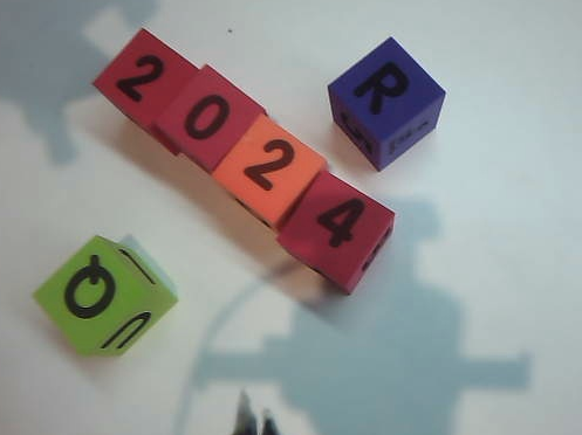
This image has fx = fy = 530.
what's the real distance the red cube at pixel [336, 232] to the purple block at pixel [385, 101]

Roughly 0.085m

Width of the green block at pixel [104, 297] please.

Roughly 0.063m

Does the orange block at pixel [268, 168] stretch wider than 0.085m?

No

